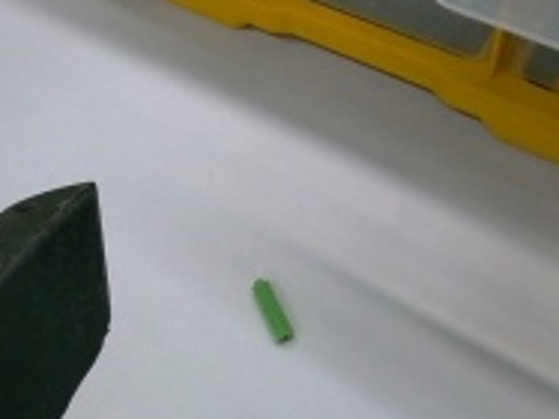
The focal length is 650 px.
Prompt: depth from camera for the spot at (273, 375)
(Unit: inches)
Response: 8.9 in

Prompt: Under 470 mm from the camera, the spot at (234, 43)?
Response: yes

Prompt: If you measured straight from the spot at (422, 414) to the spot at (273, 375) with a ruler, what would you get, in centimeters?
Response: 5.1 cm

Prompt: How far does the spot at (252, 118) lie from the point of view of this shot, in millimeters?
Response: 294 mm

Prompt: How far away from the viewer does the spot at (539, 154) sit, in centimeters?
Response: 26.3 cm

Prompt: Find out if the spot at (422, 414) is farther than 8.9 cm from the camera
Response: yes

